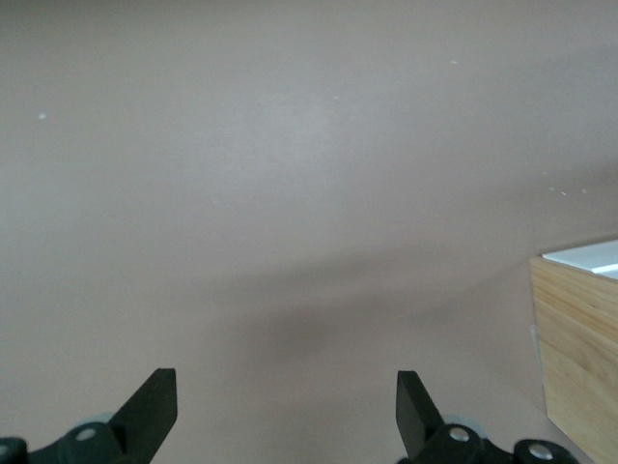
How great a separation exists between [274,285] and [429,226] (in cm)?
23.6

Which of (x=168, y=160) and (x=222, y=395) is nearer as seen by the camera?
(x=168, y=160)

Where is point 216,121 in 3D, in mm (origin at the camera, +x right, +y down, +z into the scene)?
(-130, -157, 511)

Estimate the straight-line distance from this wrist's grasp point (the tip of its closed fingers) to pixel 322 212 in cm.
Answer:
37.7

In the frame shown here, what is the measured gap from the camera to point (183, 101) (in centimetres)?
50.7

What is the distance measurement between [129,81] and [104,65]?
39 mm

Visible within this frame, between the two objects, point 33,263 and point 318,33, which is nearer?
point 318,33

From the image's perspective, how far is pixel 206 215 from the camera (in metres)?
0.527

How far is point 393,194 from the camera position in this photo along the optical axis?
1.724ft

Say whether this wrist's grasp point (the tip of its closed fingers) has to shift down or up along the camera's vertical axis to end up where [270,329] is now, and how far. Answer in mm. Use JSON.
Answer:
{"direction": "down", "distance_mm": 74}

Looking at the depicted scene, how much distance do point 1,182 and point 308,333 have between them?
48.3 cm

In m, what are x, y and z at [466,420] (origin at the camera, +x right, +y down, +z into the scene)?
(0.235, 0.279, 0.565)

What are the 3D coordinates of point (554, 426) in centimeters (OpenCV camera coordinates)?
(37.4, 29.3, 57.1)

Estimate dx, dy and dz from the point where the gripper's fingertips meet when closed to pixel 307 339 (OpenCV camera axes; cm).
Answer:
(0.4, 9.0, 38.7)

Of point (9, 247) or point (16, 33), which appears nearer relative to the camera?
point (16, 33)

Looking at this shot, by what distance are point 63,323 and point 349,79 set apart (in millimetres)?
539

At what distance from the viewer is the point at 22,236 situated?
529 millimetres

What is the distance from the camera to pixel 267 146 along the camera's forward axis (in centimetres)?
51.6

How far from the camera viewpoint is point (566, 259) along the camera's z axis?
0.492 metres

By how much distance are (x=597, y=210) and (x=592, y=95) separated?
159mm

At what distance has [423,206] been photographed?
528 mm

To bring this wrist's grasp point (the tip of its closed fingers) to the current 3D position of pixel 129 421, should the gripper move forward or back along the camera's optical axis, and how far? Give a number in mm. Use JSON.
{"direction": "back", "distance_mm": 50}

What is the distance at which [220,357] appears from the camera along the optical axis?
0.554m

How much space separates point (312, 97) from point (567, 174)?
37.4cm

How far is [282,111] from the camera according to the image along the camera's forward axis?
20.07 inches
